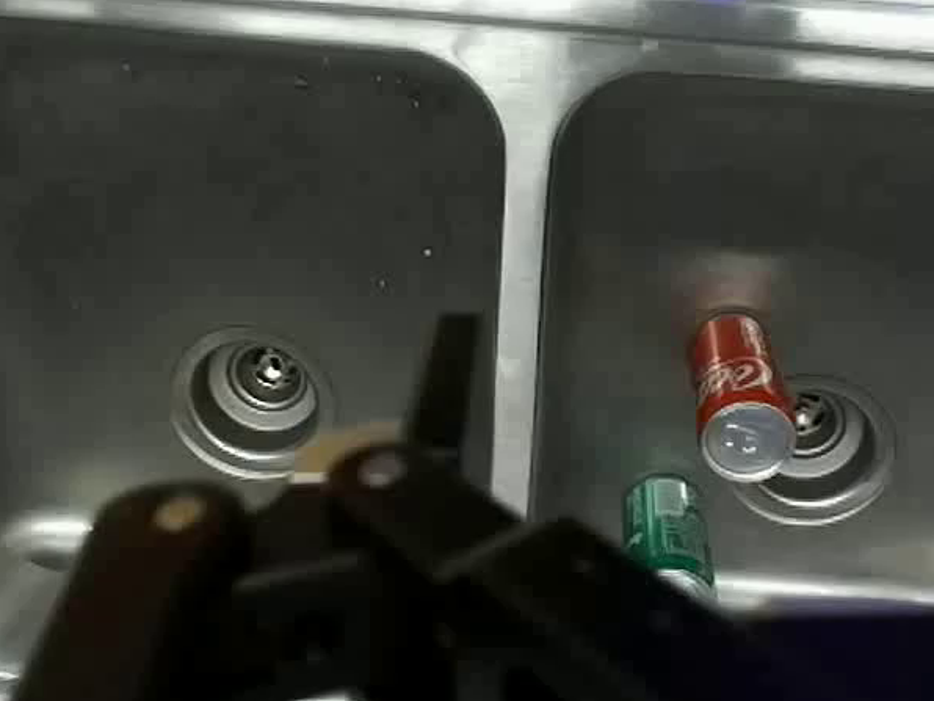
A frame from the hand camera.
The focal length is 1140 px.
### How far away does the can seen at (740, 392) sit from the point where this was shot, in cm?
Around 64.4 centimetres.

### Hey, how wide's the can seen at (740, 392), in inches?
Close to 2.0 inches.

